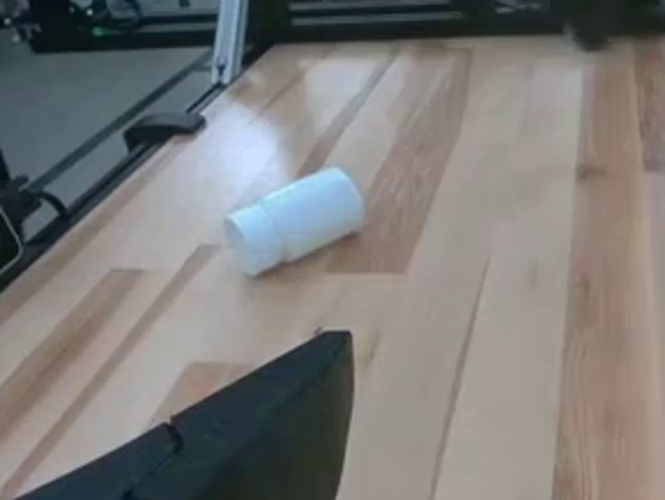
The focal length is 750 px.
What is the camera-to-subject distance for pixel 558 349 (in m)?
0.332

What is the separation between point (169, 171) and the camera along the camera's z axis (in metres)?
0.563

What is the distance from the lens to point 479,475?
283 millimetres

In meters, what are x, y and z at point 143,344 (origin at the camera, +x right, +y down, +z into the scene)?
(-0.090, 0.046, 0.395)

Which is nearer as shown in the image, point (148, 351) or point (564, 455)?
point (564, 455)

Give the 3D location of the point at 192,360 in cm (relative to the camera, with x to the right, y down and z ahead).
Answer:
(-6.4, 5.2, 37.7)

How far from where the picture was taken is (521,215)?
0.433 m

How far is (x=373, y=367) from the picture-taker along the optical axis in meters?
0.347

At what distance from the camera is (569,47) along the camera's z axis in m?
0.658

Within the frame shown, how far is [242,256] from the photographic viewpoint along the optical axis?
414 millimetres

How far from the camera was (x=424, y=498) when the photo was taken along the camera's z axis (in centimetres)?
28.0

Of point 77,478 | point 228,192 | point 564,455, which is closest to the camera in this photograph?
point 77,478

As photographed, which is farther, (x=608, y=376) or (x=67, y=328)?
(x=67, y=328)

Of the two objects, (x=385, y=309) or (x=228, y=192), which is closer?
(x=385, y=309)

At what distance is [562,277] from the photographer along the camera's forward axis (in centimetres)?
37.4

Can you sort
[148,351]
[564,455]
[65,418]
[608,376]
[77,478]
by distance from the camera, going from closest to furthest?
1. [77,478]
2. [564,455]
3. [608,376]
4. [65,418]
5. [148,351]

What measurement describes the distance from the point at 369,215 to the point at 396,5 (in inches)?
15.25

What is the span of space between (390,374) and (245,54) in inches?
20.01

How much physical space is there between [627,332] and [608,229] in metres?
0.091

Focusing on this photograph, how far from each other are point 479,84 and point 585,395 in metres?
0.371

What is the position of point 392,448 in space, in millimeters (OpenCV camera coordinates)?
(25, 80, 304)

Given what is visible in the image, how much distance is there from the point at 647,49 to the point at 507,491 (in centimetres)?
49.1

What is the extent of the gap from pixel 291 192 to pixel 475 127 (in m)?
0.187
